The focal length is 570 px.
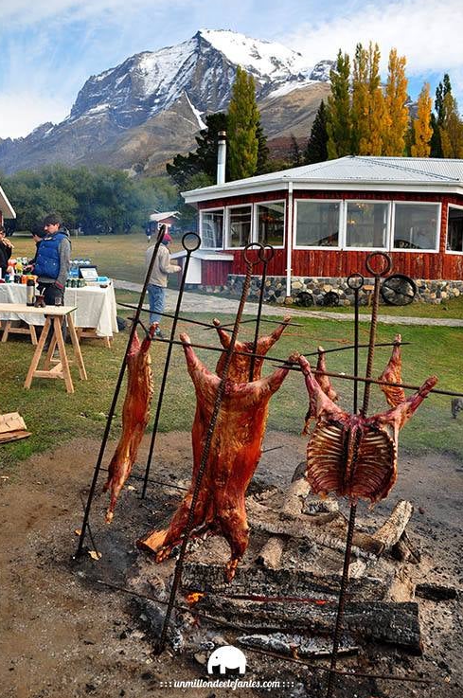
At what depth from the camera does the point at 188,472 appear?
4995mm

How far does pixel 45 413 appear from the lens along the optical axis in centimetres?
643

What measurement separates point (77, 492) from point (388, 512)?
240cm

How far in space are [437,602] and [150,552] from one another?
63.7 inches

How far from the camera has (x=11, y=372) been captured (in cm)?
822

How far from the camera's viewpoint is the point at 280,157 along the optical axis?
7956 centimetres

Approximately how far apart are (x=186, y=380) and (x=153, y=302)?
272 centimetres

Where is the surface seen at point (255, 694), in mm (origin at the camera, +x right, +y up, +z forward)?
(102, -1492, 2482)

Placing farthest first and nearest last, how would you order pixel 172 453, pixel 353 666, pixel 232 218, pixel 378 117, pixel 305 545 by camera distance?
pixel 378 117 > pixel 232 218 > pixel 172 453 > pixel 305 545 > pixel 353 666

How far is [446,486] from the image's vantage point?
500 centimetres

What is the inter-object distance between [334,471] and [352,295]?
15.3 metres

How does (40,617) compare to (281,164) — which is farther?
(281,164)

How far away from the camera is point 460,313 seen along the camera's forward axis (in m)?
16.3

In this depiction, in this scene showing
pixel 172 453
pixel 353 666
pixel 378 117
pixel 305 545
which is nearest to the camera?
pixel 353 666

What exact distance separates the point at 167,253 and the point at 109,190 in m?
40.6

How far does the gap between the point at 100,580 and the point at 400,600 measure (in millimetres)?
1632

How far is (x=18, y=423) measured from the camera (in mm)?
5680

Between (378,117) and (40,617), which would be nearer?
(40,617)

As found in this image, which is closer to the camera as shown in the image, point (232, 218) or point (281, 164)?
point (232, 218)

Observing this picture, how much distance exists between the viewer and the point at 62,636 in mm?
2772

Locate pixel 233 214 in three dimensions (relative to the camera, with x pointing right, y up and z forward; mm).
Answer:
(64, 4664, 19895)

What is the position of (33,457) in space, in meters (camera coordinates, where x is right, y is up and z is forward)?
(-1.76, -0.97, 5.11)

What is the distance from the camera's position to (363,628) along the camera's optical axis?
107 inches
